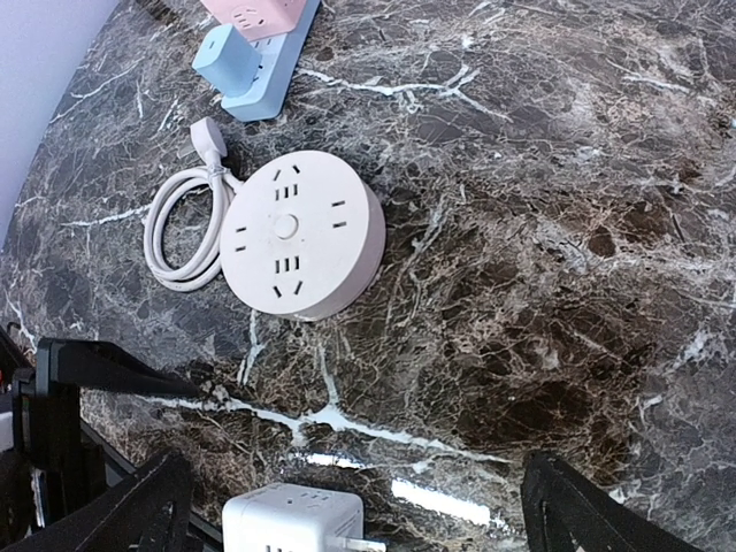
**Question:** what move in the camera's directions, left/right, up/down and forward/back, gets the blue power strip located at (225, 58) to where the white socket adapter block located at (303, 238) is? I need it in meters. Use signs: + is right and down and forward. Return JSON.
**Answer:** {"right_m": 0.063, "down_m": 0.133, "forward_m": -0.023}

**Question:** Taking the pink cube located at (259, 20) as the starting point, is the white socket adapter block located at (303, 238) up or down in the frame? Return JSON.
**Answer:** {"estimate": "down"}

**Question:** Would a rightward motion of the gripper carry it away from the pink cube located at (259, 20)? Return JSON.
**Answer:** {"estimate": true}

